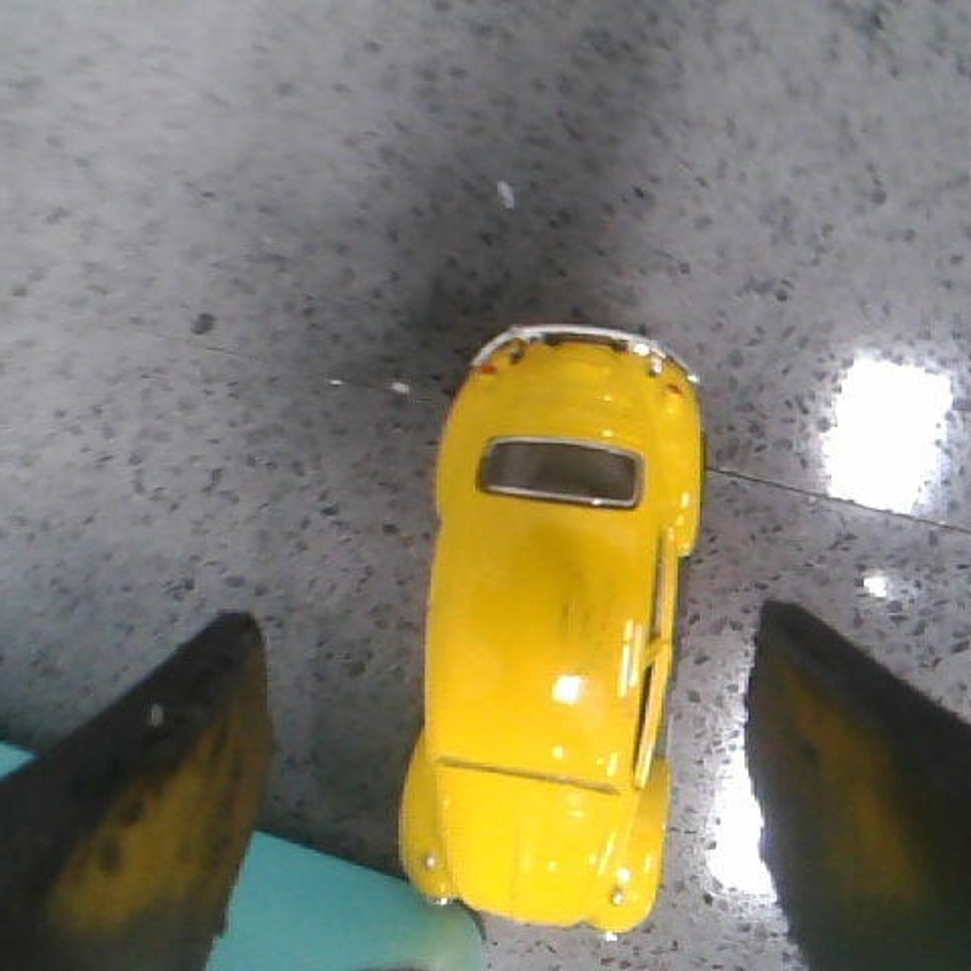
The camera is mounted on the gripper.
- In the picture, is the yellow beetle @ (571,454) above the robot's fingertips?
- yes
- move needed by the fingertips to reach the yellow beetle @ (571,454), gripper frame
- right 1 centimetre, up 1 centimetre, forward 5 centimetres
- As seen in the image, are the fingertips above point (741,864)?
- yes
